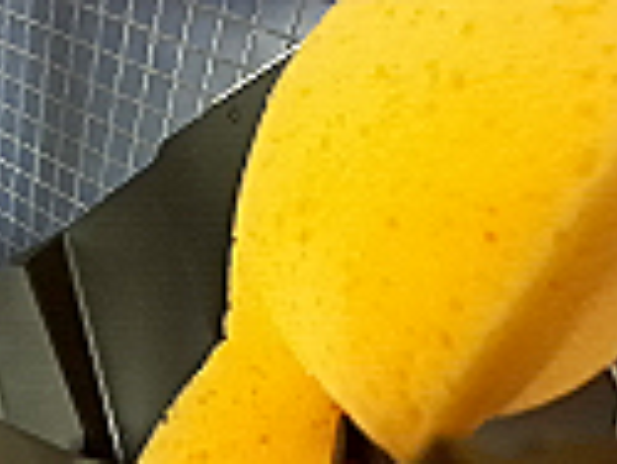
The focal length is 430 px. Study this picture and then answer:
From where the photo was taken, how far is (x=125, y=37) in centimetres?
65.7

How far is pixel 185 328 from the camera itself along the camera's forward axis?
0.35 metres

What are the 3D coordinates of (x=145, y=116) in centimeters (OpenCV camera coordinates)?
(-25.4, -18.1, 67.3)

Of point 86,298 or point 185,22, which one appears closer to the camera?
point 86,298

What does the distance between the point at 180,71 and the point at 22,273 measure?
35.8cm

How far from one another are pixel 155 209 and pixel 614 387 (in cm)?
34.1

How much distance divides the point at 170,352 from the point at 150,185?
14.6 centimetres

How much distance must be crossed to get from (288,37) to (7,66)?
0.57m

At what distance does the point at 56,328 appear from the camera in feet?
1.39

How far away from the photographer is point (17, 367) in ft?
1.46

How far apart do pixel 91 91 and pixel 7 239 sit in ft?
1.30

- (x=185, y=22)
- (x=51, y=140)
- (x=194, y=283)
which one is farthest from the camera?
(x=51, y=140)

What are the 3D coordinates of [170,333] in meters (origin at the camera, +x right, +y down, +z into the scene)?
(-0.117, 0.086, 0.364)

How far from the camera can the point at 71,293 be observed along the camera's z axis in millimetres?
444

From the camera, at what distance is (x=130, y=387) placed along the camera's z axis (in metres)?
0.40

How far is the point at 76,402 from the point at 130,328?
0.313 ft

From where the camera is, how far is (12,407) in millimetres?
457

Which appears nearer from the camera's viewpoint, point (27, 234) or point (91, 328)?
point (91, 328)

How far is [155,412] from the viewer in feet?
1.26

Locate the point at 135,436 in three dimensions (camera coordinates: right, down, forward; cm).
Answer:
(-16.3, 19.4, 40.4)

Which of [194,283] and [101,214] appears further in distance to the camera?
[101,214]

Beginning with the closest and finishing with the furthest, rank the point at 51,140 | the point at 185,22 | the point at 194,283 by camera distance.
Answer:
1. the point at 194,283
2. the point at 185,22
3. the point at 51,140

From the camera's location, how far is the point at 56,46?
0.72m
